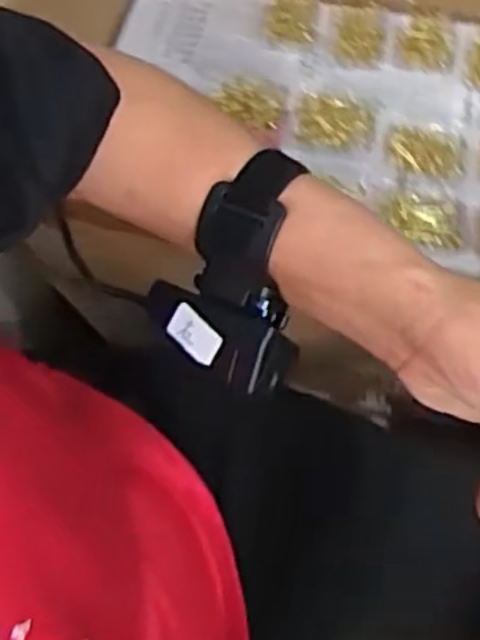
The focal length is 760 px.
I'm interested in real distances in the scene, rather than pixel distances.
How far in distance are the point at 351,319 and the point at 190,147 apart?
103 mm

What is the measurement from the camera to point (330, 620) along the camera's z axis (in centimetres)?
62.6

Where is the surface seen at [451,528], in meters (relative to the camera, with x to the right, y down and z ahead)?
(0.169, 0.158, 0.629)

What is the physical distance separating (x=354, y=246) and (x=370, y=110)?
37.4cm

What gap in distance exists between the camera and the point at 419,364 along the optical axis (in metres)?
0.307

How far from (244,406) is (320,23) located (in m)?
0.360

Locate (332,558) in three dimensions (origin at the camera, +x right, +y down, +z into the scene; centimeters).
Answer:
(7.7, 17.7, 64.3)

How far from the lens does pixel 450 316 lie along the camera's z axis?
0.287m

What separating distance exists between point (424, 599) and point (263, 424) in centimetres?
18.0

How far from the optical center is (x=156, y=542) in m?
0.466

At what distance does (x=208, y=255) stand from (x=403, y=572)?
0.388 metres

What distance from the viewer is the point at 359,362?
67.2cm

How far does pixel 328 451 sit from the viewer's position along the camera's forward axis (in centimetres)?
66.8

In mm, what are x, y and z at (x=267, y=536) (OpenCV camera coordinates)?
(26, 162, 652)

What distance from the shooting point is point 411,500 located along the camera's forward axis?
0.645m

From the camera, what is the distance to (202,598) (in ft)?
1.574

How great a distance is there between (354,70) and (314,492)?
1.211 ft

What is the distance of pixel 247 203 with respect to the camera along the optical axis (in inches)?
12.69
